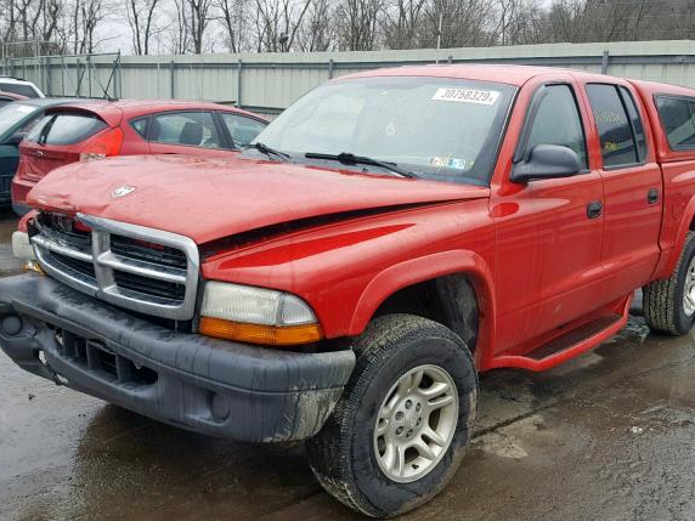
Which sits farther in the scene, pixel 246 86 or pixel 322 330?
pixel 246 86

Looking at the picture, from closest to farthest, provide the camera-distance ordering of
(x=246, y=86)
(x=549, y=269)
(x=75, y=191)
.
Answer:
(x=75, y=191)
(x=549, y=269)
(x=246, y=86)

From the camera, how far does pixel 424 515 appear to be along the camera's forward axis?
3.07m

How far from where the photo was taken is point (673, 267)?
5228 mm

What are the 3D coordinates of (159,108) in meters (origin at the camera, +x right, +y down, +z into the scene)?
(-2.01, -1.63, 7.79)

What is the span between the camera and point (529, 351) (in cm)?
406

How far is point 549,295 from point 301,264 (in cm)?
170

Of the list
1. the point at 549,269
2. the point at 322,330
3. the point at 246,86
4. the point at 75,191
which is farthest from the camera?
the point at 246,86

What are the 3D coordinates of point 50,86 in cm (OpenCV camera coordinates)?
(-1110, -649, 2723)

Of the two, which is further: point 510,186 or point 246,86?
point 246,86

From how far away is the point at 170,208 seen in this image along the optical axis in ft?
9.00

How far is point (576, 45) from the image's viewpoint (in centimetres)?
1234

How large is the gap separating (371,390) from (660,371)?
299 centimetres

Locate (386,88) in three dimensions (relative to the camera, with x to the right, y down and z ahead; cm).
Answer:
(22, -96, 404)

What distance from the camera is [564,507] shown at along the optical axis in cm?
317

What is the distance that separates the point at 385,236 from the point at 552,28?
123 feet

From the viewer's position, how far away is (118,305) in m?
2.84

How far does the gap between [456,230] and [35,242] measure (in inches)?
76.2

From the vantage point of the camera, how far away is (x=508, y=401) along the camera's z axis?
4.31 m

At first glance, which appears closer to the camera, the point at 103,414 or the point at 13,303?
the point at 13,303

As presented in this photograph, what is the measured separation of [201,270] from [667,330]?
4261 mm

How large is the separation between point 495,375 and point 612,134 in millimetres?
1685

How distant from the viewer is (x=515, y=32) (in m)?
39.8
